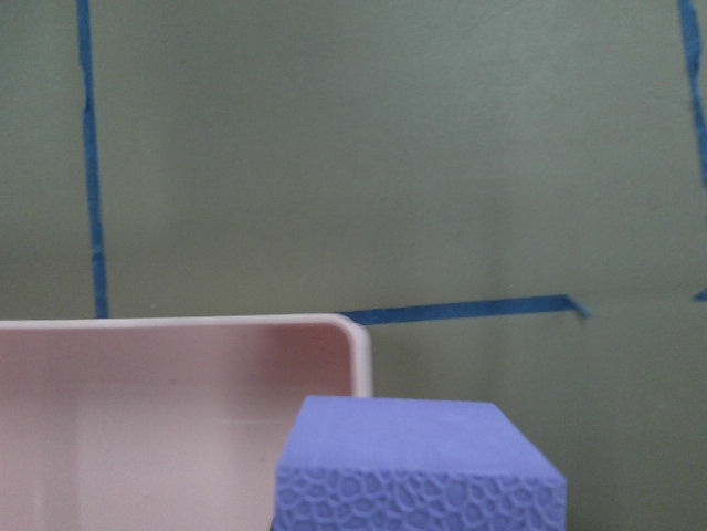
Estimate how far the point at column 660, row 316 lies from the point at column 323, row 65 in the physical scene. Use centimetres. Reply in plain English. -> The vector from the point at column 323, row 65 to the point at column 660, row 316 has a length of 25.9 centimeters.
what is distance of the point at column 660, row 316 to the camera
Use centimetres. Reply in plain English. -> The distance between the lens and the point at column 660, row 316 is 29.6 centimeters.
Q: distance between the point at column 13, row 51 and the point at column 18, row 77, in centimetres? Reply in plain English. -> Going straight from the point at column 13, row 51 to the point at column 18, row 77 covers 2.1 centimeters.
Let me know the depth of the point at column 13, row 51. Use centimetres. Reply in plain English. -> The point at column 13, row 51 lies at roughly 37.2 centimeters from the camera.
